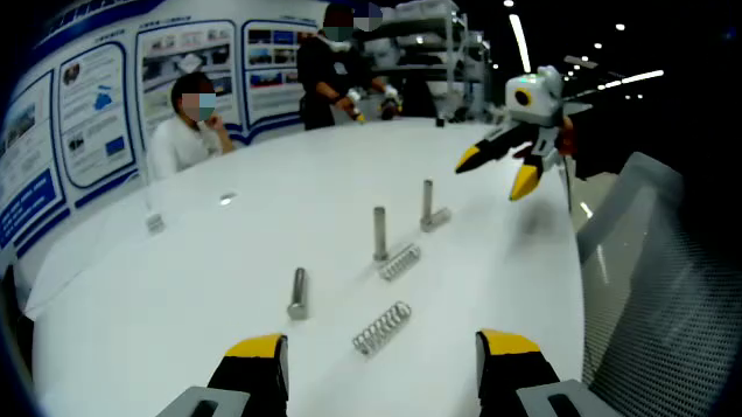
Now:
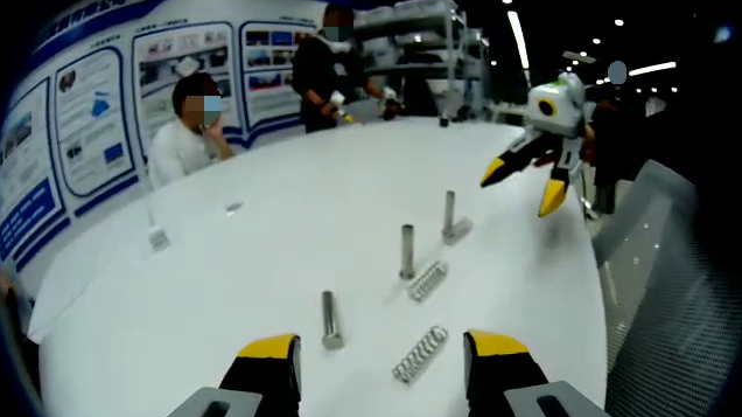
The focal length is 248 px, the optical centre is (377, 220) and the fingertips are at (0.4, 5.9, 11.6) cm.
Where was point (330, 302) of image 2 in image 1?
[302, 278]
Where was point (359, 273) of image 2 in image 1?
[335, 255]
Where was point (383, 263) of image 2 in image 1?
[358, 247]
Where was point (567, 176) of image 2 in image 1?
[541, 163]
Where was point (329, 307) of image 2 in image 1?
[300, 282]
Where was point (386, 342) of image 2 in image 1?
[350, 315]
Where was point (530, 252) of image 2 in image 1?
[507, 240]
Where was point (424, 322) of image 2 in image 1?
[389, 299]
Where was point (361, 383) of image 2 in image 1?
[324, 354]
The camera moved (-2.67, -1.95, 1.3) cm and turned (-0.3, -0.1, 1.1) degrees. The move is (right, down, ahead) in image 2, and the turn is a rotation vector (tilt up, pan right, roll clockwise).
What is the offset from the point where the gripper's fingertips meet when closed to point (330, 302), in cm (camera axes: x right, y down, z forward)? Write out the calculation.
In image 1: (302, 278)
Lens distortion: too large to triangulate
Depth ~ 21.0 cm
Right of the camera ~ -4.1 cm
Down from the camera ~ 7.3 cm
Offset = (right, down, depth) - fingertips = (-4.1, 7.3, 21.0) - (0.4, 5.9, 11.6) = (-4.5, 1.4, 9.4) cm
Between the fingers? no
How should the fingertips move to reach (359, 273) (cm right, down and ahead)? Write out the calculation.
In image 1: (335, 255)
Lens distortion: small
Without the rotation = (335, 255) rotated by (0.3, 0.1, -1.1) degrees = (336, 254)
Parallax in x = 336 - 359 = -23 px
Pixels from centre = 336 - 377 = -41 px
Depth = (focal length * move right - pixels from centre * move ahead) / parallax = (248 * (-2.67) - (-41) * 1.3) / (-23) = (-662.16 - (-53.3)) / (-23) = -608.86 / (-23) = 26.5 cm
Right of the camera = (x - centre x) * depth / focal length = (359 - 377) * 26.5 / 248 = -1.9 cm
Down from the camera = (y - centre y) * depth / focal length = (273 - 220) * 26.5 / 248 = 5.7 cm
Offset = (right, down, depth) - fingertips = (-1.9, 5.7, 26.5) - (0.4, 5.9, 11.6) = (-2.3, -0.2, 14.9) cm
Between the fingers? no
